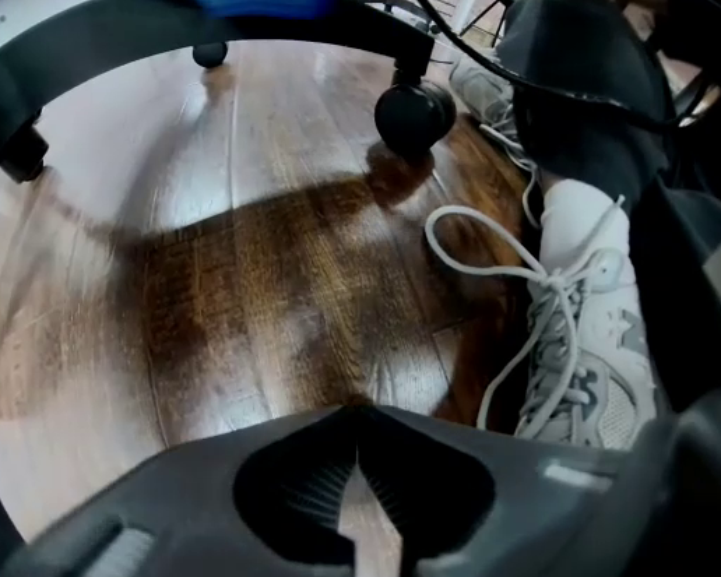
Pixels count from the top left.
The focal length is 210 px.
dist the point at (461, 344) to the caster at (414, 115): 7.0 inches
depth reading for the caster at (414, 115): 5.6 inches
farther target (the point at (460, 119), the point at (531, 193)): The point at (460, 119)
